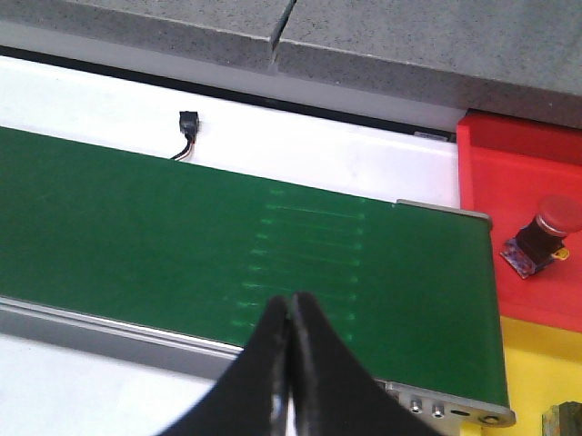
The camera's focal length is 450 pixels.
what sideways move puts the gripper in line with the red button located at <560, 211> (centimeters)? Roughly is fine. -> Right: 22 centimeters.
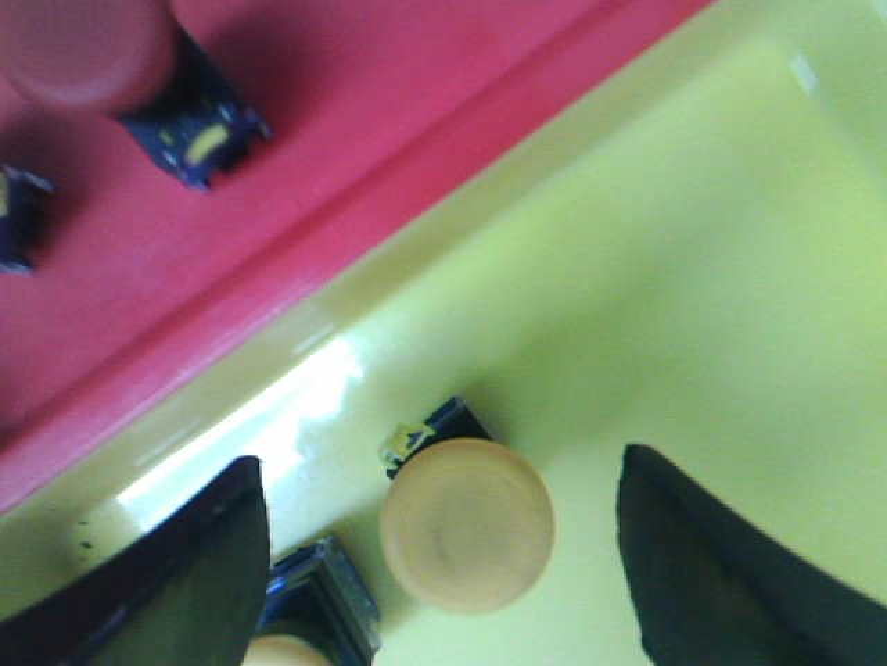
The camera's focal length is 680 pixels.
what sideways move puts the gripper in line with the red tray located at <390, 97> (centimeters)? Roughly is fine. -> Left: 2 centimeters.
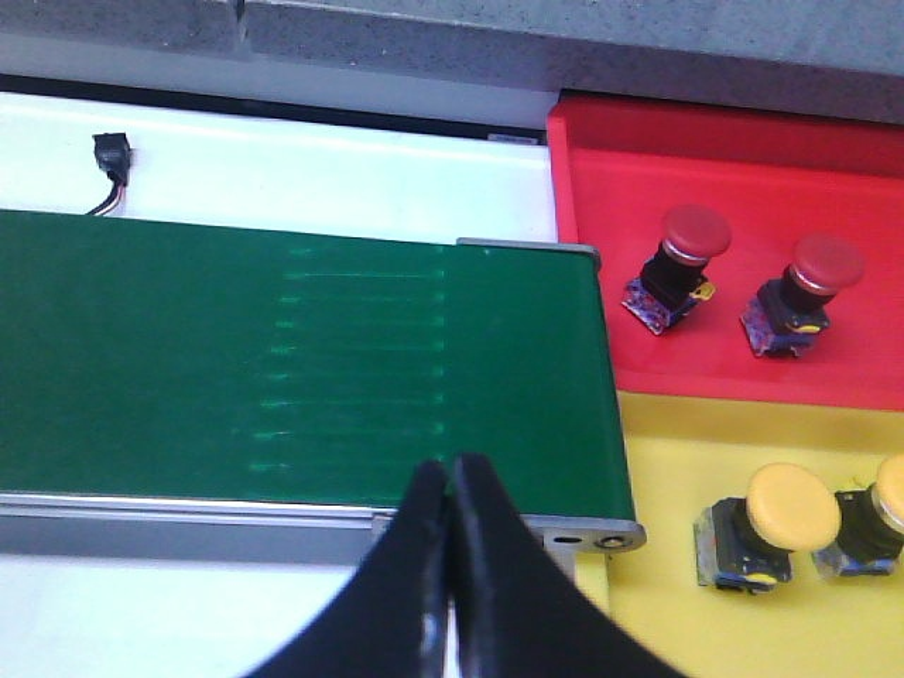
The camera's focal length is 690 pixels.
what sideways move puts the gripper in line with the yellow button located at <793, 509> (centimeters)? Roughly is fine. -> Right: 14 centimeters.
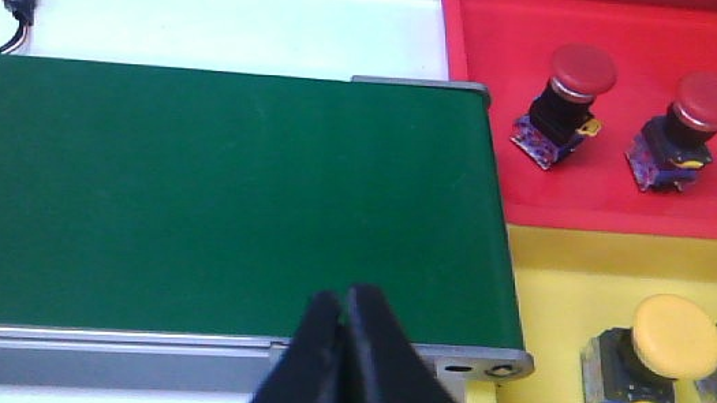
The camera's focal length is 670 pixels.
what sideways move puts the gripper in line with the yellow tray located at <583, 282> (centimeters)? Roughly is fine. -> Right: 13 centimeters.
